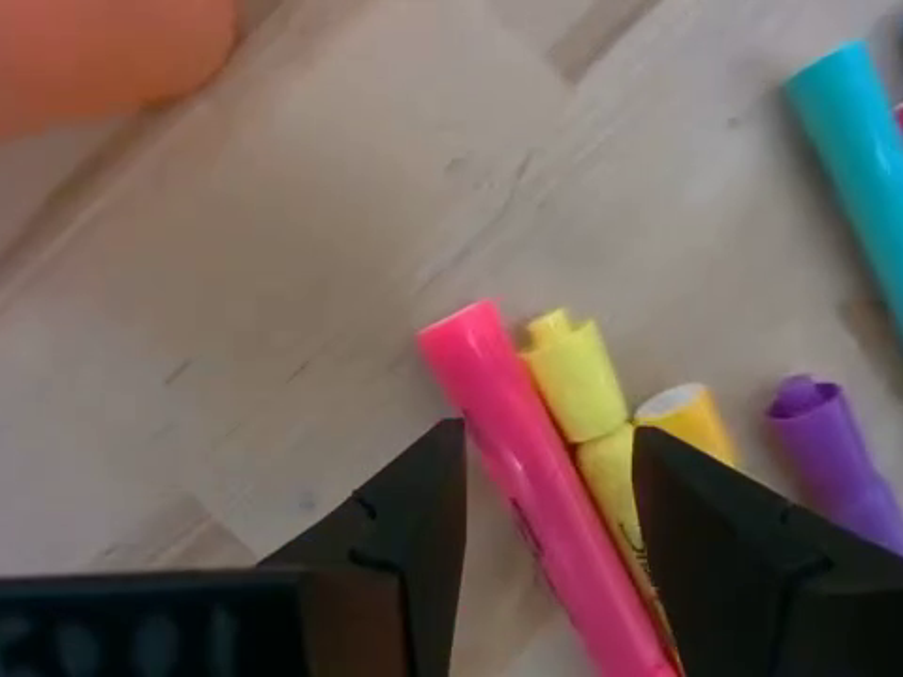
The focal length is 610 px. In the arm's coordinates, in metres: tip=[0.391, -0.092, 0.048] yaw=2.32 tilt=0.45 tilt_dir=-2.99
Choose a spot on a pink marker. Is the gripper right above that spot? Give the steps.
Pink marker: pixel (535, 478)
Spot straight below the gripper: (527, 437)
Offset right in the image ≈ 0.002 m
Offset up in the image ≈ -0.008 m
Image right, in the arm's axes = (cos(yaw), sin(yaw)) = (cos(2.32), sin(2.32)) = (-0.681, 0.732)
Image up, in the arm's axes = (-sin(yaw), cos(yaw)) = (-0.732, -0.681)
Move = offset right * image right + offset up * image up = 0.002 * (-0.681, 0.732) + (-0.008) * (-0.732, -0.681) = (0.004, 0.007) m
New position = tip + move = (0.391, -0.092) + (0.004, 0.007) = (0.395, -0.085) m
Distance to move = sqrt(0.004^2 + 0.007^2) = 0.008 m
Lined up (within 0.02 m)? 0.008 < 0.02, so yes
